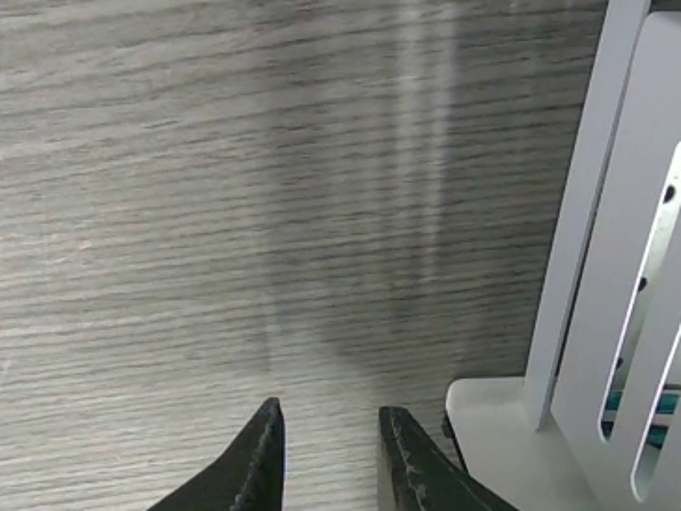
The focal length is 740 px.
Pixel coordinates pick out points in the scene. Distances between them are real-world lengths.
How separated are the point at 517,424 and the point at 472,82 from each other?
0.246ft

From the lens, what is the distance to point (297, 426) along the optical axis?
16.7 cm

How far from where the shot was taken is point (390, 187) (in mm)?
142

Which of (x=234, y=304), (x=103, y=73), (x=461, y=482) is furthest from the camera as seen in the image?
(x=234, y=304)

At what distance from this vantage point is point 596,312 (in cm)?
13.6

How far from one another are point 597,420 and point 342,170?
65 millimetres

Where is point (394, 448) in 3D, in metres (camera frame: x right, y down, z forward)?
(0.009, 0.031, 0.115)

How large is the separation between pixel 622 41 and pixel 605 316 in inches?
1.87

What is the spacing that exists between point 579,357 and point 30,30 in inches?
4.50

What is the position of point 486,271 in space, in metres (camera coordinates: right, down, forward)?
(0.030, 0.004, 0.153)

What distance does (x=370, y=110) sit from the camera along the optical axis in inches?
5.33

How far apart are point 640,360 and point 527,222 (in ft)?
0.14

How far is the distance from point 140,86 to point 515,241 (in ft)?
0.26

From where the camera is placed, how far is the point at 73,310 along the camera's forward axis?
0.15 meters

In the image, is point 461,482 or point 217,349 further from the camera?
point 217,349

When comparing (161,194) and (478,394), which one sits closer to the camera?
(161,194)

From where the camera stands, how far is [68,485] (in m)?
0.17

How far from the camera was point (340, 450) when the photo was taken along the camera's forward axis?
0.17 meters

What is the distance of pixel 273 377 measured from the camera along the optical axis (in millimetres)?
160

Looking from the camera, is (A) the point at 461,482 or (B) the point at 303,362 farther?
(B) the point at 303,362

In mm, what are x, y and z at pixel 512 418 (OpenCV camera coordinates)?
(39, 37, 163)

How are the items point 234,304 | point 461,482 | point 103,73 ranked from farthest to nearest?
1. point 234,304
2. point 103,73
3. point 461,482

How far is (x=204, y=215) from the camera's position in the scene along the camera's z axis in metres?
0.14
